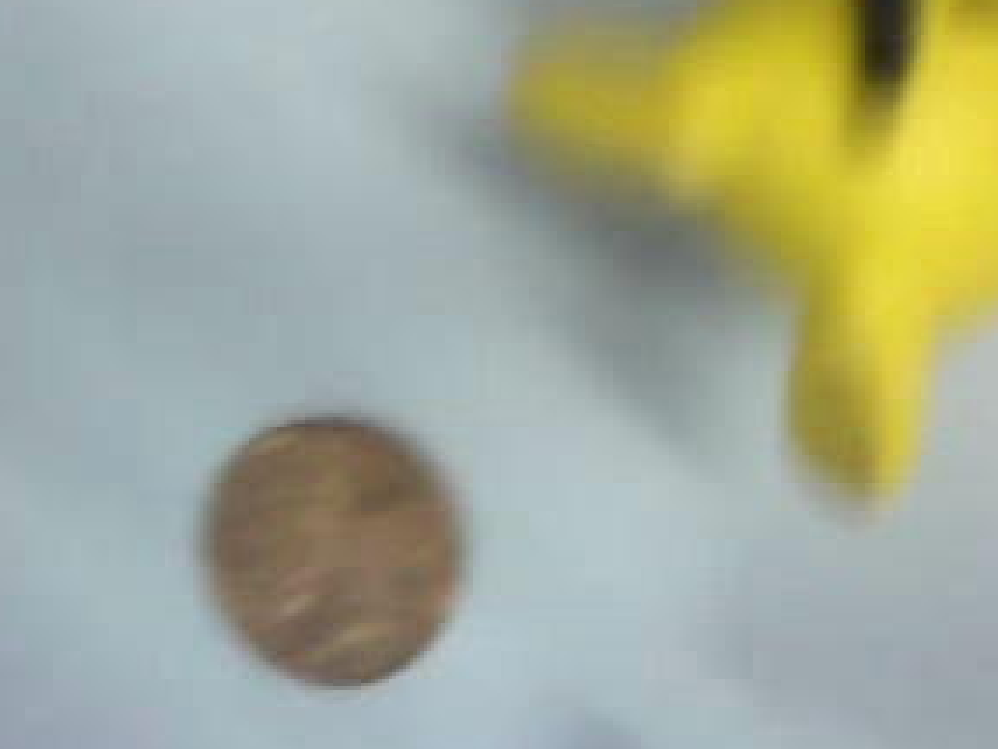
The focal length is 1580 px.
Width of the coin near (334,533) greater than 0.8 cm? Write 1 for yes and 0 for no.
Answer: 1
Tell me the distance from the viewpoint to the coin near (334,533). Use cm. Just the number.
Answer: 11.8
